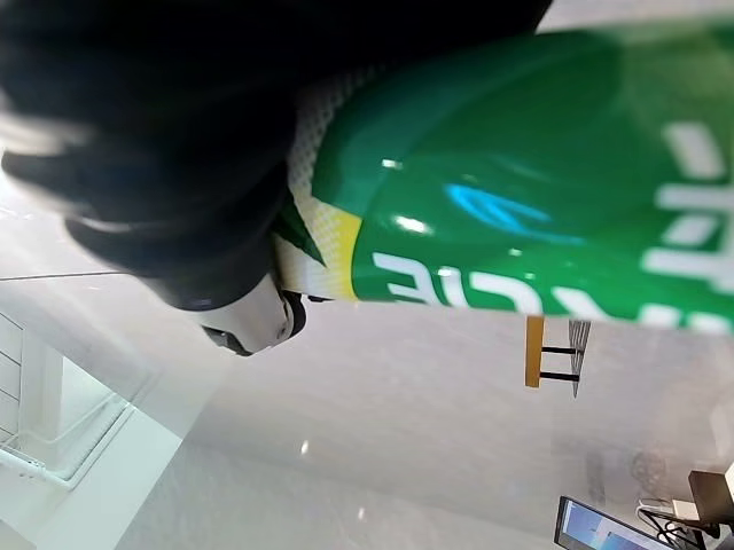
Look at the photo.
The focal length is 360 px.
- Determine whether the point at (379, 217) is located at a distance greater than 3 cm from the camera.
- Yes.
- What distance is the point at (296, 165) from the camera at? Answer in cm.
- It's 8.2 cm away.
- need distance the point at (186, 233) to the point at (93, 241)
Answer in cm.
- They're about 1.9 cm apart.
- Can you estimate how far the point at (343, 214) is from the point at (296, 165)? Answer in cm.
- Close to 1.5 cm.
- Could you work out the distance between the point at (494, 254) and the point at (379, 217)? Answer in cm.
- Around 2.4 cm.
- Distance of the point at (343, 214) from the lens? Answer in cm.
- About 8.1 cm from the camera.
- What's the distance to the point at (494, 254) from the camera position? Answer in cm.
- The depth is 6.9 cm.
- How far is the point at (186, 233) from where the picture was taken? Answer in cm.
- The camera is 7.0 cm from the point at (186, 233).
